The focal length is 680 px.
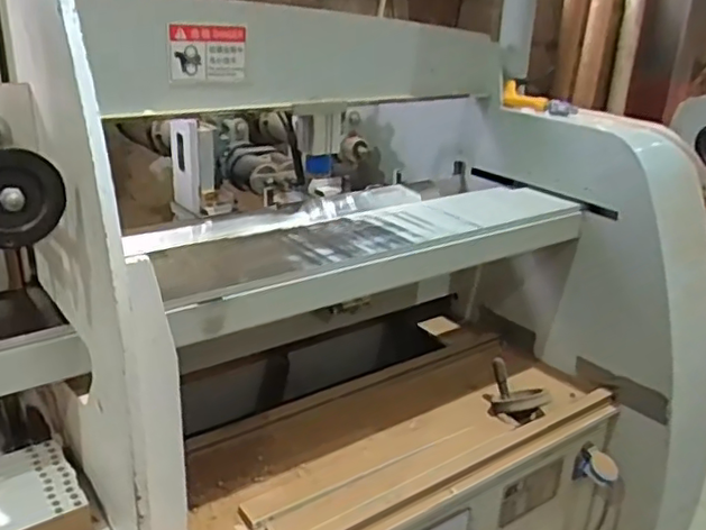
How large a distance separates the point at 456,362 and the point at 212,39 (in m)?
0.696

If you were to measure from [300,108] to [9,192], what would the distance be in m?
0.604

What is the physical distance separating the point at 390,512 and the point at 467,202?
1.822ft

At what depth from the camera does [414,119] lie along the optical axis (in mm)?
1449

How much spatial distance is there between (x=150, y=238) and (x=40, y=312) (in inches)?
12.15

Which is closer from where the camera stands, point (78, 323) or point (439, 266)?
point (78, 323)

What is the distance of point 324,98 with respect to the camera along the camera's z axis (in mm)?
1048

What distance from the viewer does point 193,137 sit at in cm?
129.2

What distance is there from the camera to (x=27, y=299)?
725 mm

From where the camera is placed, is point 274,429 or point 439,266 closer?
point 274,429

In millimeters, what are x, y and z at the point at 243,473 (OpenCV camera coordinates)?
(-155, 294, 965)

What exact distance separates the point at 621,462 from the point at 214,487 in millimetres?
712

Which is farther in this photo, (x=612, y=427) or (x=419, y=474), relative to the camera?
(x=612, y=427)

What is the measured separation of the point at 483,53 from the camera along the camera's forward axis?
124.1cm

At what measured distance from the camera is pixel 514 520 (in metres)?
1.108

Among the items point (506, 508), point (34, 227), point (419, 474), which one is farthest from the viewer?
point (506, 508)

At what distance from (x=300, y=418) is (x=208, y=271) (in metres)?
0.340

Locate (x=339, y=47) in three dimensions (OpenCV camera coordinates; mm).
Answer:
(-20, -318, 1000)

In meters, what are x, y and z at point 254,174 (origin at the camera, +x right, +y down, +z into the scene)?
(-0.175, -0.161, 1.213)

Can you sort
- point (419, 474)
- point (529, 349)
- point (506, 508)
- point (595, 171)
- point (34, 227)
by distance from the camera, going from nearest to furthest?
point (34, 227), point (419, 474), point (506, 508), point (595, 171), point (529, 349)

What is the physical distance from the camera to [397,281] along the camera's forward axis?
1.256 meters

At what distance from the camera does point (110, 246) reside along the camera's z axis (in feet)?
1.690

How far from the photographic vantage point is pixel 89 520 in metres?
0.677
